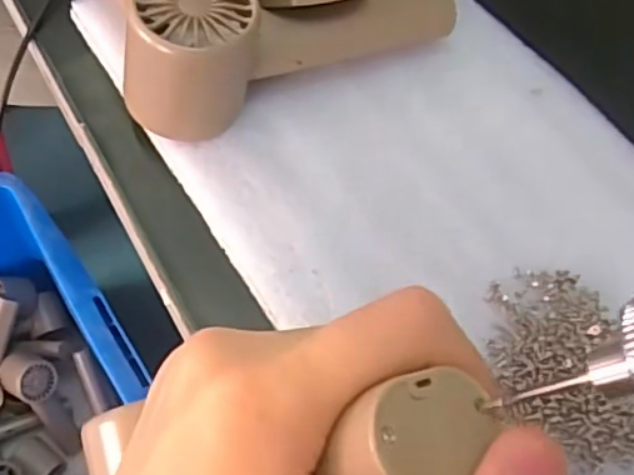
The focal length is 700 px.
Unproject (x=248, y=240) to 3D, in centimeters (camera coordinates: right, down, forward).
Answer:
(-3.0, 0.1, 30.8)

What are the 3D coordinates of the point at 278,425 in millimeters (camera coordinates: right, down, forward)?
(-8, 36, 135)

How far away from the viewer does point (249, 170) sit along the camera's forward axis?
0.32 meters

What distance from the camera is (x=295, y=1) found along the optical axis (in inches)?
12.65

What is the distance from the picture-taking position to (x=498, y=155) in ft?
1.10

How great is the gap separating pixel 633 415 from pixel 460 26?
0.651 ft

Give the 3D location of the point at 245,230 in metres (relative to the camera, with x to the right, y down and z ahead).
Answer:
(-0.032, -0.003, 0.309)

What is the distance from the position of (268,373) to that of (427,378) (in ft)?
0.11

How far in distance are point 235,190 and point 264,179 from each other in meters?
0.01

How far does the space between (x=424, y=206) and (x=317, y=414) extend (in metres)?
0.20

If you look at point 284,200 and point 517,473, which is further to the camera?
point 284,200

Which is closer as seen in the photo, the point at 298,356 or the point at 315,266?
the point at 298,356

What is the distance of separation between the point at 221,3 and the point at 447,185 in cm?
12.8

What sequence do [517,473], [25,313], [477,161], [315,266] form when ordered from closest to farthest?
[517,473], [315,266], [477,161], [25,313]

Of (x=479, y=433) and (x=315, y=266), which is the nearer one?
(x=479, y=433)

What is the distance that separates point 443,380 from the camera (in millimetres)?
147

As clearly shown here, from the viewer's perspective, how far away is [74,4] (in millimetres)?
347

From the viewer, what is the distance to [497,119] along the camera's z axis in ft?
1.13

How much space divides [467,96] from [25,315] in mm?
716

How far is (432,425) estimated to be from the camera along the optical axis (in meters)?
0.14

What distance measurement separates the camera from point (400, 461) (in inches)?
5.27

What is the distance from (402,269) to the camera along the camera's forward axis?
30.5cm

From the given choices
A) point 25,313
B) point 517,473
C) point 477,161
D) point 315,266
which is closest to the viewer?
point 517,473
